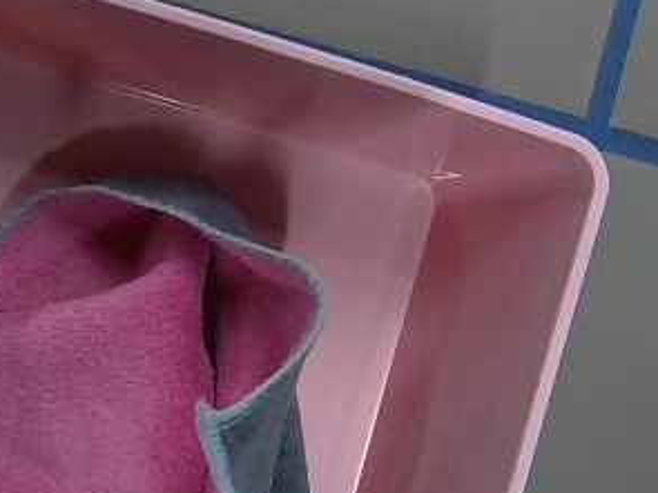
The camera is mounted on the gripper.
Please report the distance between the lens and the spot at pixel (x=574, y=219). 31.2 cm
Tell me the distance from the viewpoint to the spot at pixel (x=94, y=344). 33.2 cm
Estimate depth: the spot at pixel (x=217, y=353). 35.8 cm
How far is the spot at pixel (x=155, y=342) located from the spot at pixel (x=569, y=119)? 18.8 cm
